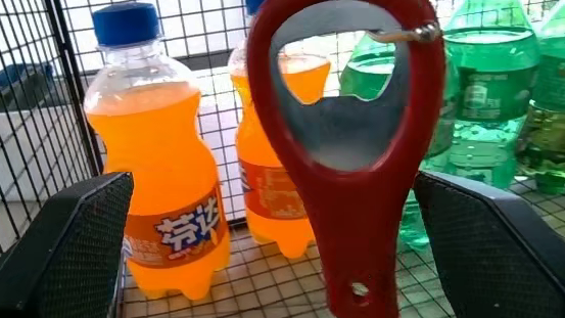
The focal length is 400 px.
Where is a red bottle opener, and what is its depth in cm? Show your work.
Pixel: (344, 139)
Edge pixels: (260, 123), (423, 157)
Apparent span = sqrt((423 - 260)^2 + (157 - 123)^2) = 167 px
Physical span ≈ 3.6 cm
Depth = focal length * physical span / apparent span = 400 * 3.6 / 167 = 8.6 cm
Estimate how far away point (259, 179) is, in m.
0.254
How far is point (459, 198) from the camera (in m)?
0.080
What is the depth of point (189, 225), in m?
0.220
